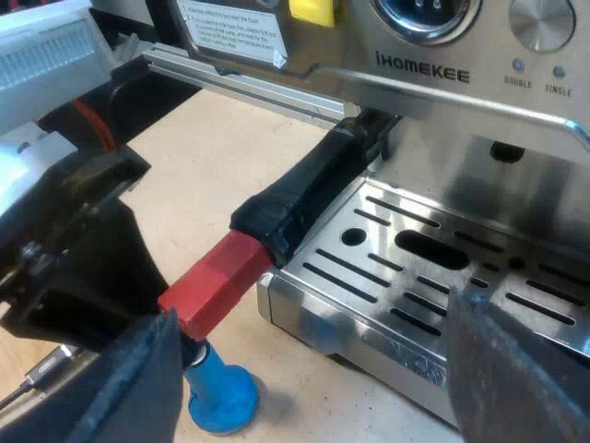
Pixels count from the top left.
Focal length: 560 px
The offset in depth of the blue tamper near (219,400) relative to the coffee machine near (442,74) is 0.187 metres.
The offset in depth of pixel (311,361) relative to the handle near (286,208) is 0.083 metres.
As the crow flies, the coffee machine near (442,74) to the blue tamper near (219,400) is 0.275 metres.
